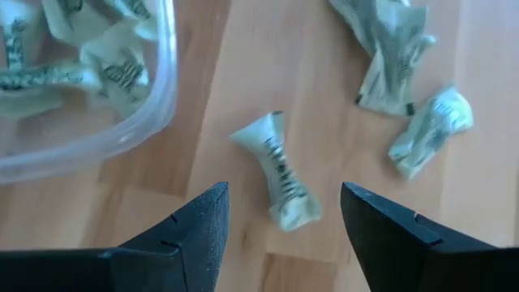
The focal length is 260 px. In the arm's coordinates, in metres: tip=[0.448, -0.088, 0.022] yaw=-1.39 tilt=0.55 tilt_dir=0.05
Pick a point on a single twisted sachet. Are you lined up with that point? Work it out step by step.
Single twisted sachet: at (279, 178)
Going straight down, the gripper lands at: (281, 192)
Offset right in the picture ~ -0.001 m
Offset up in the picture ~ 0.006 m
Picture right, in the arm's axes = (cos(yaw), sin(yaw)) = (cos(-1.39), sin(-1.39)) = (0.180, -0.984)
Picture up, in the arm's axes = (-sin(yaw), cos(yaw)) = (0.984, 0.180)
Move = offset right * picture right + offset up * picture up = -0.001 * (0.180, -0.984) + 0.006 * (0.984, 0.180) = (0.006, 0.002) m
New position = tip + move = (0.448, -0.088) + (0.006, 0.002) = (0.454, -0.086) m
Distance to move = sqrt(0.006**2 + 0.002**2) = 0.006 m
Lined up (within 0.02 m)? 0.006 < 0.02, so yes
